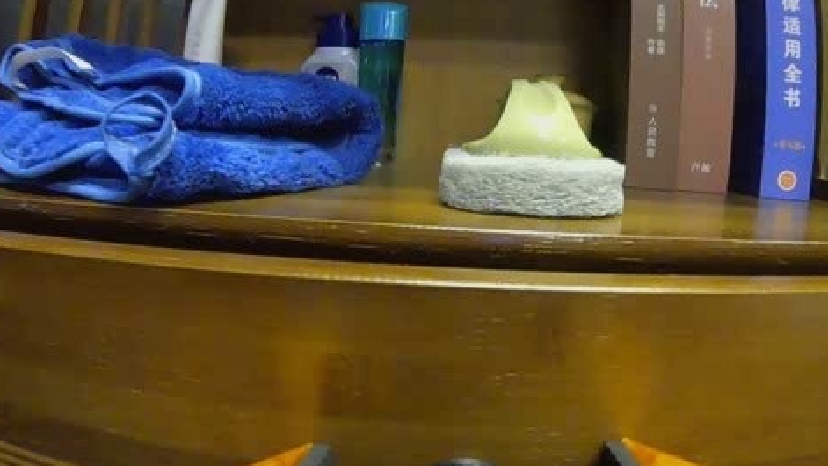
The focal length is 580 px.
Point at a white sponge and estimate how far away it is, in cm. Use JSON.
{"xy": [489, 180], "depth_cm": 20.1}
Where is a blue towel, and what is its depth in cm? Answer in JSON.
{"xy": [129, 123], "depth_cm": 18.3}
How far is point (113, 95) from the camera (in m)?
0.207
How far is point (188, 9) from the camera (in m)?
0.421
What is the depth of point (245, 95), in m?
0.212
